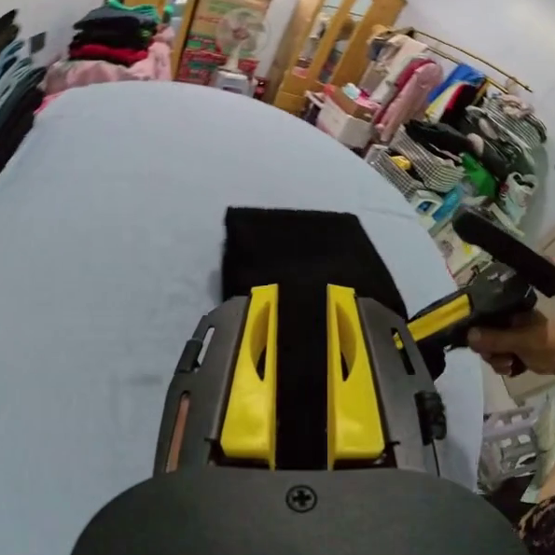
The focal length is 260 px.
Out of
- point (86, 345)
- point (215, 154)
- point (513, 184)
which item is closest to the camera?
point (86, 345)

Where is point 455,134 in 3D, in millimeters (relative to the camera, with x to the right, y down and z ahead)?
(981, -828, 1161)

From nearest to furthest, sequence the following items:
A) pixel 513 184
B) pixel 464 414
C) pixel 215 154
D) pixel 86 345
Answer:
pixel 86 345 < pixel 464 414 < pixel 215 154 < pixel 513 184

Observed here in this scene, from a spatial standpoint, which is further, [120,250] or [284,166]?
[284,166]

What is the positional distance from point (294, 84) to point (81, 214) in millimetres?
3130

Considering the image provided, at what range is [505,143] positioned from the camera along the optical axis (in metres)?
1.134

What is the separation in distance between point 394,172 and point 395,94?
1007 mm

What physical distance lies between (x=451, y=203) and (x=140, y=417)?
1809 mm

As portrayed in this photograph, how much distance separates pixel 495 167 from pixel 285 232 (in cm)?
170.1

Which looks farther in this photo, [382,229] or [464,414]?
[382,229]

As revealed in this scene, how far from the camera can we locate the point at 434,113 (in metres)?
1.403

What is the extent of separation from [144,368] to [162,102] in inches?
26.14

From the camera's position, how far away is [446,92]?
131.1cm

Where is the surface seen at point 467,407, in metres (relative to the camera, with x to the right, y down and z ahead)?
(0.301, 0.204, 0.319)

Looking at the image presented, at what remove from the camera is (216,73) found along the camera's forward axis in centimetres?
193.7

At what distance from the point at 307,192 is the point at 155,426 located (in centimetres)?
45.8

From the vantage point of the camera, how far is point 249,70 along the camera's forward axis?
216.0cm

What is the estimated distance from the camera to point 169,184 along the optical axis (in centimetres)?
40.0

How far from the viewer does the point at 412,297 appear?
0.420 metres

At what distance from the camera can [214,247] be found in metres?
0.352

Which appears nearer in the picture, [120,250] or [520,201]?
[120,250]

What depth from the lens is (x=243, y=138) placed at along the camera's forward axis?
0.567 meters

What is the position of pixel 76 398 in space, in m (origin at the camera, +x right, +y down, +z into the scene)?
(-0.194, 0.110, 0.194)
